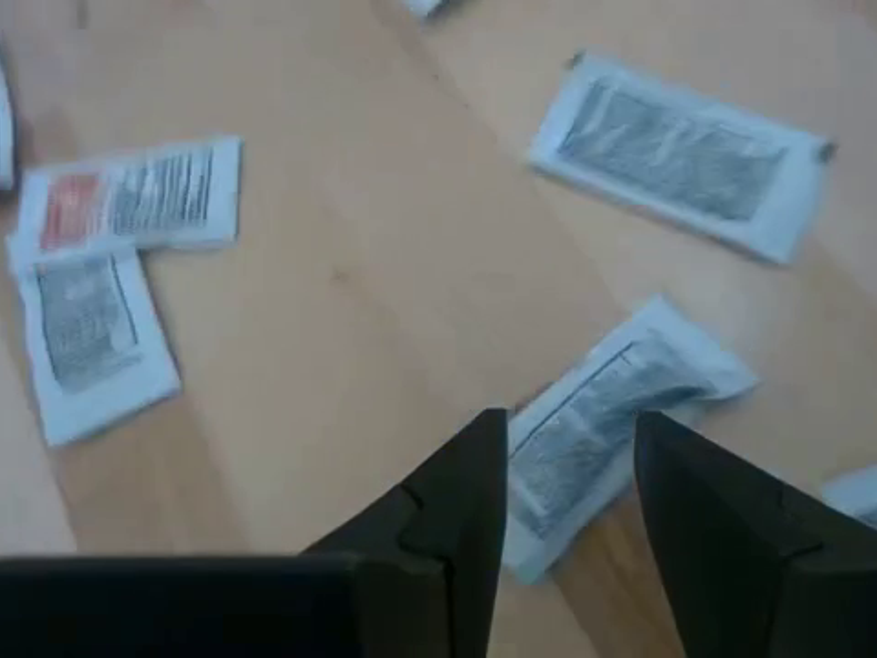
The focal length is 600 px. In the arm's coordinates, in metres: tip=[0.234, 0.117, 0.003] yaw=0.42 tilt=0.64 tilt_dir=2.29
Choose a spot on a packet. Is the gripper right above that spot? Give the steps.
Packet: pixel (561, 479)
Going straight down, the gripper lands at: (581, 436)
Gap right in the picture: about -0.005 m
Gap up in the picture: about -0.008 m
Picture right, in the arm's axes = (cos(yaw), sin(yaw)) = (cos(0.42), sin(0.42)) = (0.913, 0.408)
Picture up, in the arm's axes = (-sin(yaw), cos(yaw)) = (-0.408, 0.913)
Move = gap right * picture right + gap up * picture up = -0.005 * (0.913, 0.408) + (-0.008) * (-0.408, 0.913) = (-0.001, -0.009) m
Target = tip + move = (0.234, 0.117) + (-0.001, -0.009) = (0.233, 0.108) m
Length of the move = sqrt((-0.001)^2 + (-0.009)^2) = 0.009 m
Lined up (within 0.02 m)? 0.009 < 0.02, so yes
